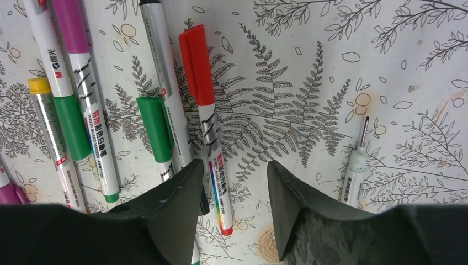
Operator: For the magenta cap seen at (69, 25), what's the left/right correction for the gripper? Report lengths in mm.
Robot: left 84mm
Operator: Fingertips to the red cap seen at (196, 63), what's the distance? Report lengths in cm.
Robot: 6cm
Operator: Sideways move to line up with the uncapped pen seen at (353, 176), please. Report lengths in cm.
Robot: right 8cm
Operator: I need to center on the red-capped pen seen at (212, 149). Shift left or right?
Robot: left
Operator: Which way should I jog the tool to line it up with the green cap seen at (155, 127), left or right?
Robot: left
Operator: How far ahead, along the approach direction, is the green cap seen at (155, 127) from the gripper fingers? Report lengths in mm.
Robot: 13mm
